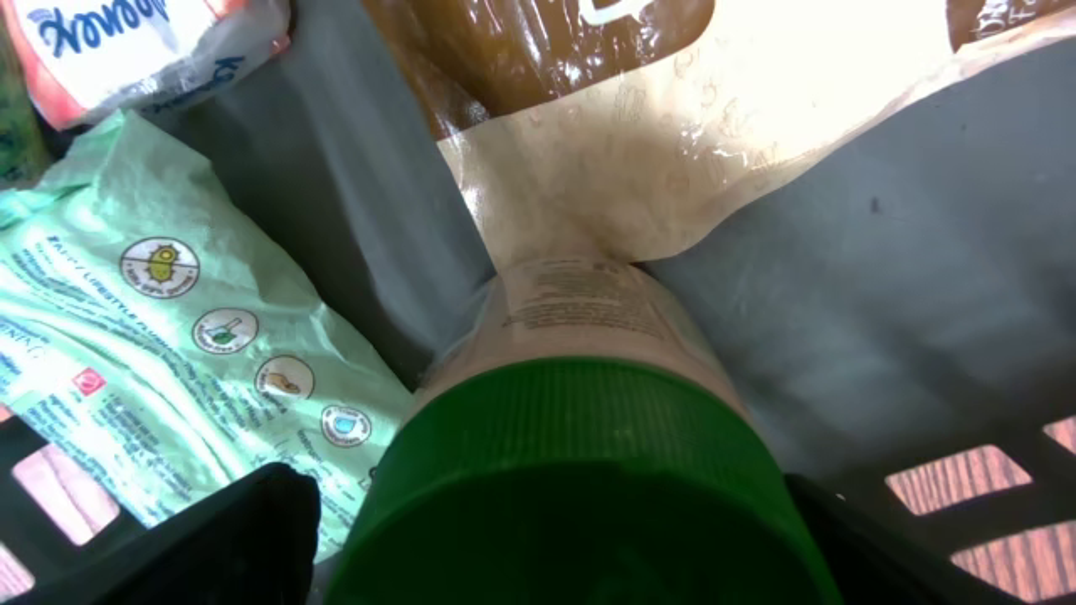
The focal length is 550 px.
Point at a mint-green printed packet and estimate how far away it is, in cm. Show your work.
Position in the image: (189, 372)
Endpoints: (74, 455), (292, 262)
Size in the image = √((292 − 74)² + (455 − 262)²) = 291 px
Physical size ≈ 7.0 cm
Distance = focal length × physical size ÷ size in the image = 550 × 7.0 ÷ 291 = 13.2 cm
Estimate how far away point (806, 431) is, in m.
0.146
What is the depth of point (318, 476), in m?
0.137
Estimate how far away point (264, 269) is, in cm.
11.8
